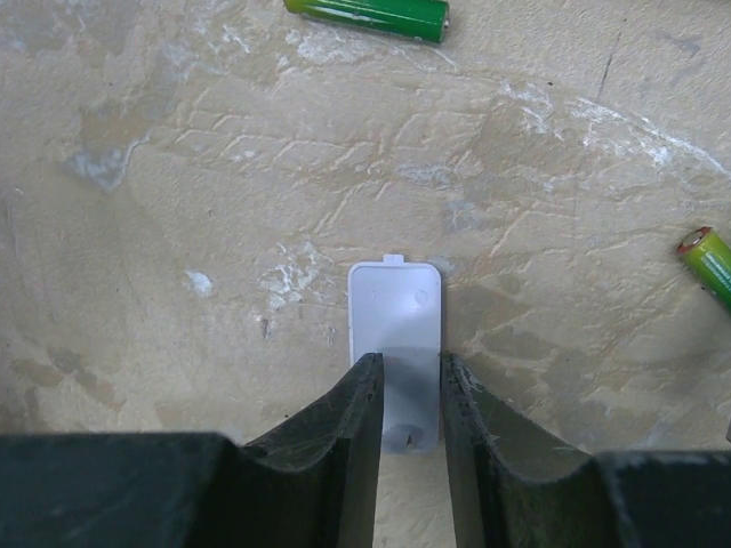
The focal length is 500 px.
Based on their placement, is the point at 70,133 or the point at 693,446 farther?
the point at 70,133

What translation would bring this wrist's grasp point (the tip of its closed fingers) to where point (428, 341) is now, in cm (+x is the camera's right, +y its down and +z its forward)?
(0.5, -0.8, 0.0)

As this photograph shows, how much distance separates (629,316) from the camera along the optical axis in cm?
13.5

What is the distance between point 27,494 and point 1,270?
7.01 inches

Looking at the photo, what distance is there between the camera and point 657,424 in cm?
13.9

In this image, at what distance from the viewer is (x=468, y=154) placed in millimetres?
136

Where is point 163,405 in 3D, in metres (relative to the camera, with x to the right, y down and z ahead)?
(-0.068, 0.045, 0.177)

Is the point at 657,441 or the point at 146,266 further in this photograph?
the point at 146,266

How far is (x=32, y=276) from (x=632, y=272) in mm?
191

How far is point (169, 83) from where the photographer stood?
15.2 centimetres

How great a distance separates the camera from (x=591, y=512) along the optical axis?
0.031 m

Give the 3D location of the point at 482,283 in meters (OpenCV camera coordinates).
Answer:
(0.035, 0.003, 0.143)

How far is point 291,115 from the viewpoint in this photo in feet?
0.479

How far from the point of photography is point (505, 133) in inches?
5.23

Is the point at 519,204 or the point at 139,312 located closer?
the point at 519,204

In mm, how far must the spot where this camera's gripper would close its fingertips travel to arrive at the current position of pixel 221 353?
64

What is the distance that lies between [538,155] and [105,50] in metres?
0.130

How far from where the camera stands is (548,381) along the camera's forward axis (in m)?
0.144

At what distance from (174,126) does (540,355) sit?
129 mm

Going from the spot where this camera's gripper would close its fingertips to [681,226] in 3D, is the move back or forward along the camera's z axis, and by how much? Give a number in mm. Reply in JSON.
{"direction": "back", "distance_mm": 20}

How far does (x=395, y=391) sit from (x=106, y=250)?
0.104m

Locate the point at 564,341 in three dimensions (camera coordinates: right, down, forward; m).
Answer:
(0.059, 0.020, 0.141)

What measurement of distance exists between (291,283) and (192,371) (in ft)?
0.157

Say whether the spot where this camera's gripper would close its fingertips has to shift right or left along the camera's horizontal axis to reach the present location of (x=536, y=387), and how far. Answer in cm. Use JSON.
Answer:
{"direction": "right", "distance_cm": 3.8}

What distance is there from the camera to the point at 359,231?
0.486 ft
